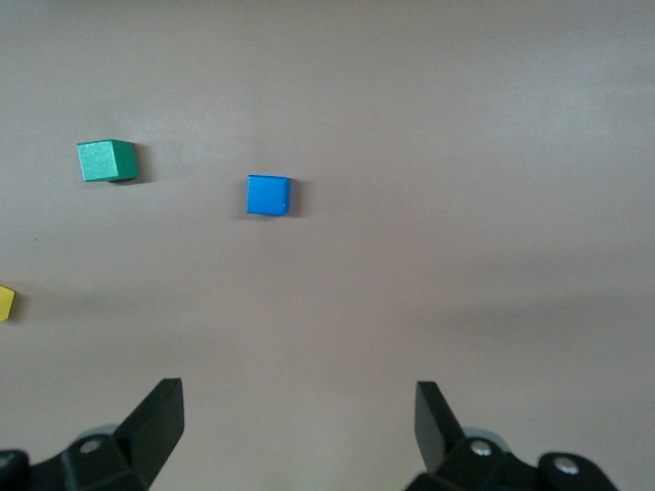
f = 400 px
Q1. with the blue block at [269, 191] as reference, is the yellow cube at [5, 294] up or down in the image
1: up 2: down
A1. 2: down

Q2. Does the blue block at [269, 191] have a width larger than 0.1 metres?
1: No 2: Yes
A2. 1: No

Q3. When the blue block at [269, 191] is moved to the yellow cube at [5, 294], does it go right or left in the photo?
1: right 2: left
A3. 2: left

